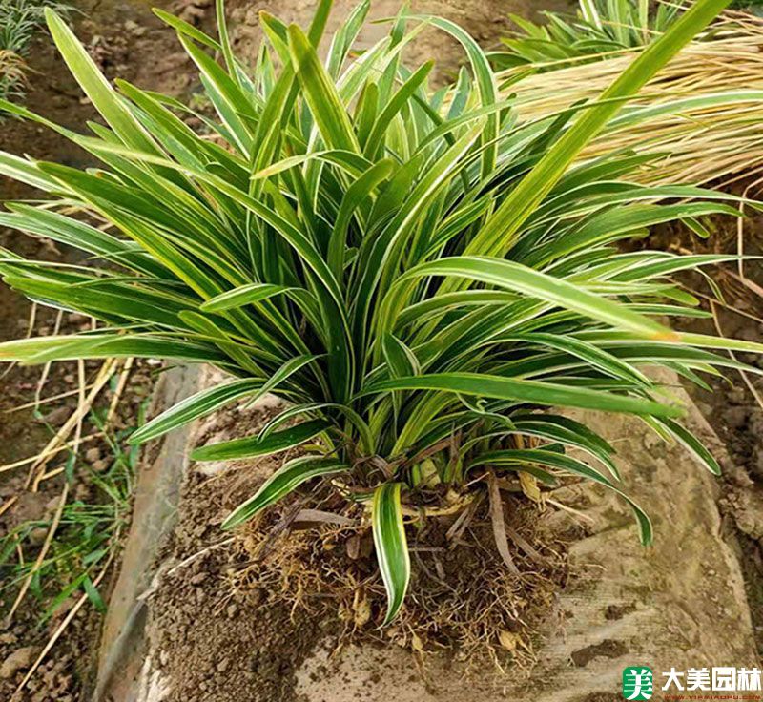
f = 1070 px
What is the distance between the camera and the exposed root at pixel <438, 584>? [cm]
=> Somewhere near 55.7 centimetres.
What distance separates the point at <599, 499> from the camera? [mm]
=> Approximately 652 millimetres.
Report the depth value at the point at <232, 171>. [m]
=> Roughly 0.503 metres.
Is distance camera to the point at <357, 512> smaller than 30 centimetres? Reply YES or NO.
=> NO
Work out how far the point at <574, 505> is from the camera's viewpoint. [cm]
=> Depth: 64.5 centimetres.
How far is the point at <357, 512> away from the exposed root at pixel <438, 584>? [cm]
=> Somewhere around 5.6 centimetres.
